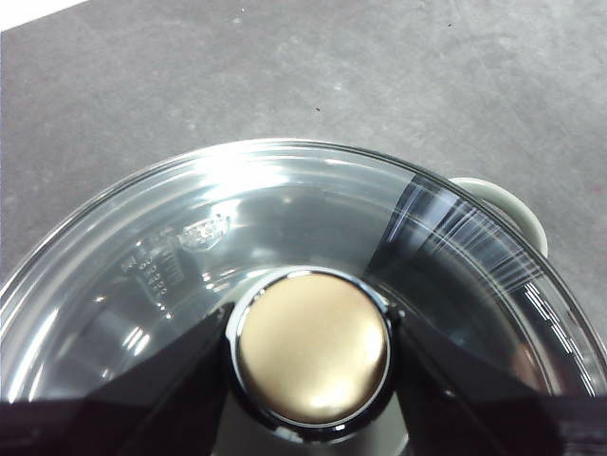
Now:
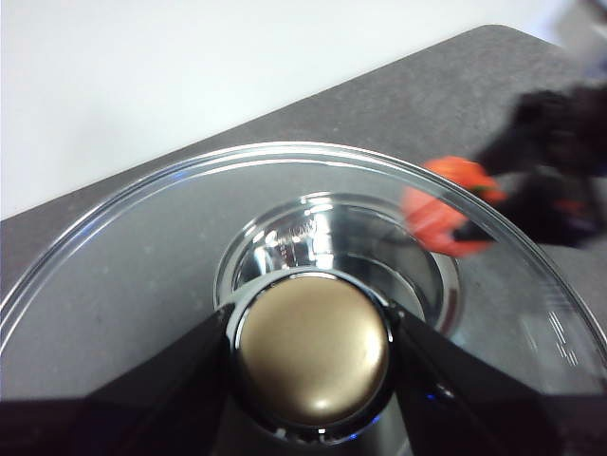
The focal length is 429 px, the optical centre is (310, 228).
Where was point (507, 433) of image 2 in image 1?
on the gripper
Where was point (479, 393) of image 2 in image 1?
on the gripper
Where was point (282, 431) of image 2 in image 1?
moved
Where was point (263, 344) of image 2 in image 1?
moved
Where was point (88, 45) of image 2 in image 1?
out of view
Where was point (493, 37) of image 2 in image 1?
out of view
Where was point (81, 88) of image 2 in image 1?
out of view
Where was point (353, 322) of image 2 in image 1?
moved
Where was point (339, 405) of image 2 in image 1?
moved
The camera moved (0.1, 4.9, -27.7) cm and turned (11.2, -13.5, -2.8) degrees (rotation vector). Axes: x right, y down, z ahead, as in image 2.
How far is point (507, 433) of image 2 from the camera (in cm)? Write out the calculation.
Same point in image 1: it moves with the camera, so can't triangulate
Estimated depth ≈ 6.4 cm
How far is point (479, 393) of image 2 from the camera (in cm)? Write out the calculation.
Same point in image 1: it moves with the camera, so can't triangulate
Estimated depth ≈ 7.9 cm
